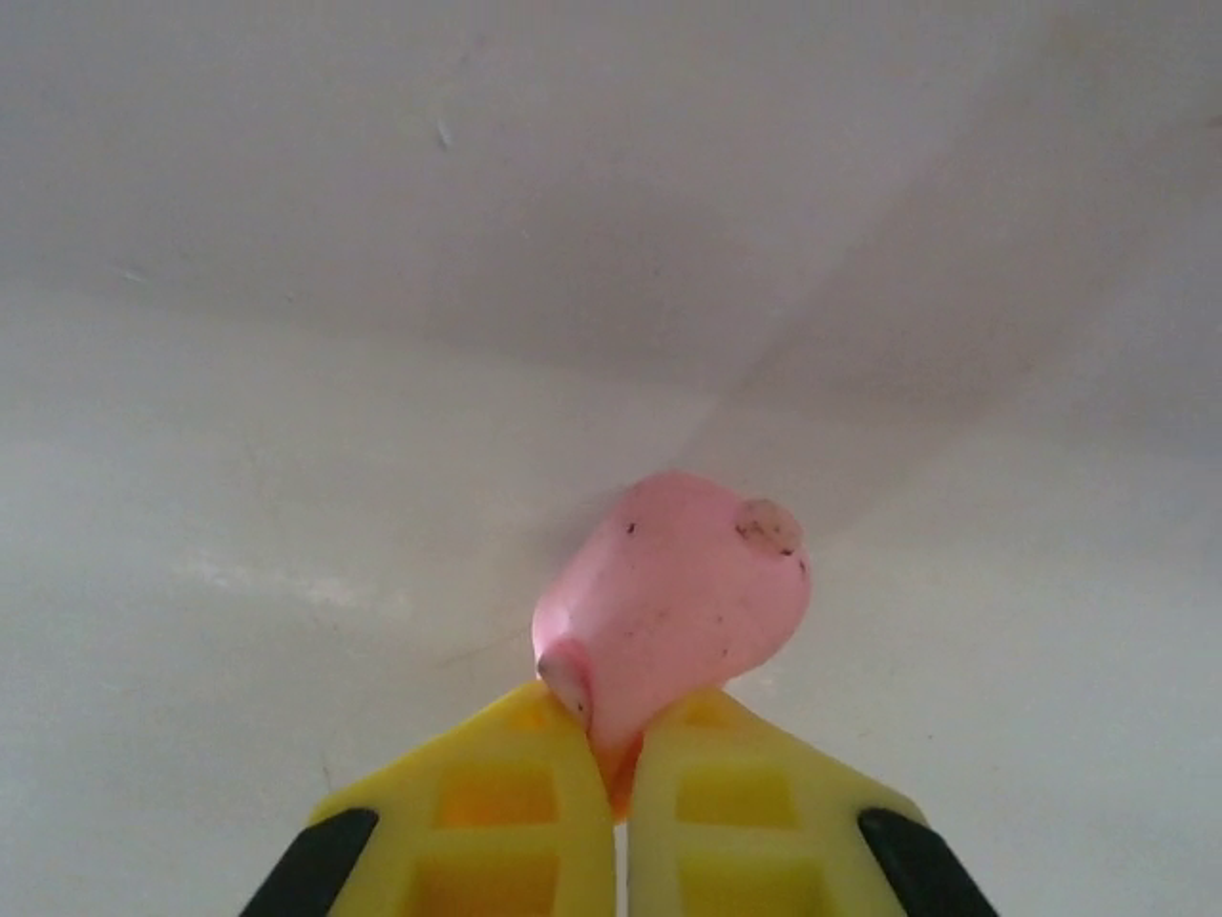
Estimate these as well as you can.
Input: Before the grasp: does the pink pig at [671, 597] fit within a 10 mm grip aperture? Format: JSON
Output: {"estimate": false}
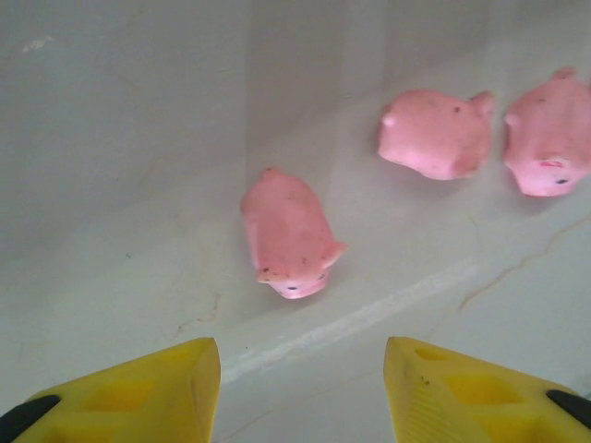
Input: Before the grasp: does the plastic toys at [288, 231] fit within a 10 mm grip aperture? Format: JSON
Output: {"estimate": false}
